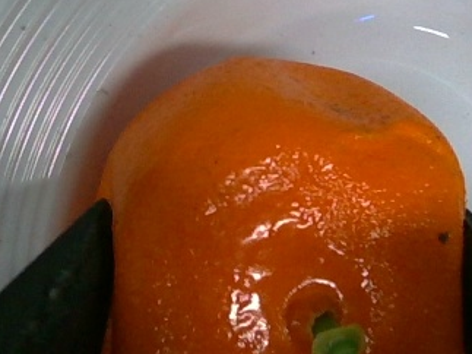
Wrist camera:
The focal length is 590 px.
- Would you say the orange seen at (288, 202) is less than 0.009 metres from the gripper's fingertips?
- no
